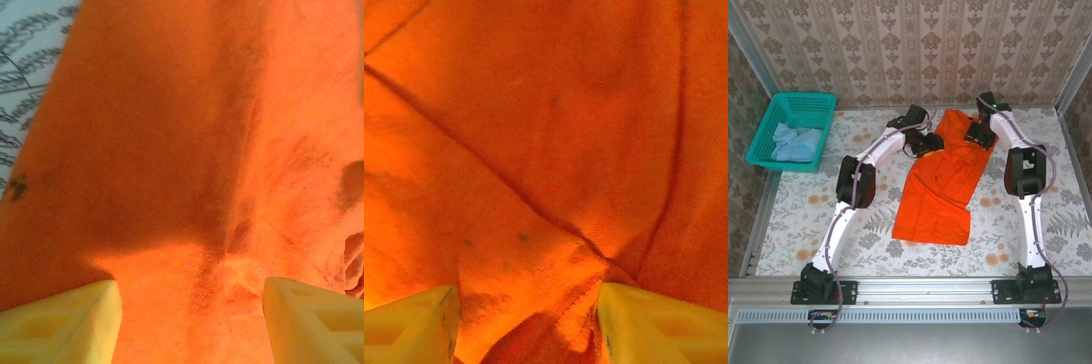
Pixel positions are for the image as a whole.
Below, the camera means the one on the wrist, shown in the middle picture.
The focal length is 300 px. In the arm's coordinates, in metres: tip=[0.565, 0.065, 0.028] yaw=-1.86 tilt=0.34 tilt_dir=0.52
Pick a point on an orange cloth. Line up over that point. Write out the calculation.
Orange cloth: pixel (539, 260)
Spot straight below the gripper: (529, 297)
Offset right in the picture ≈ 0.002 m
Offset up in the picture ≈ 0.011 m
Picture right, in the arm's axes = (cos(yaw), sin(yaw)) = (cos(-1.86), sin(-1.86)) = (-0.285, -0.958)
Picture up, in the arm's axes = (-sin(yaw), cos(yaw)) = (0.958, -0.285)
Move = offset right × picture right + offset up × picture up = 0.002 × (-0.285, -0.958) + 0.011 × (0.958, -0.285) = (0.010, -0.005) m
Target = tip + move = (0.565, 0.065) + (0.010, -0.005) = (0.575, 0.060) m
Distance to move = √(0.010² + (-0.005)²) = 0.011 m
Lined up to begin with (within 0.02 m)? 0.011 < 0.02, so yes
